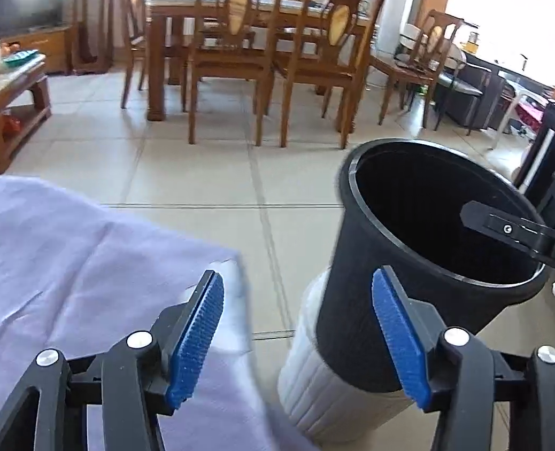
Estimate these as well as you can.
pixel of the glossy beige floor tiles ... (197, 168)
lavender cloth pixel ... (38, 263)
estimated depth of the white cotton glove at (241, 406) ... not in the image
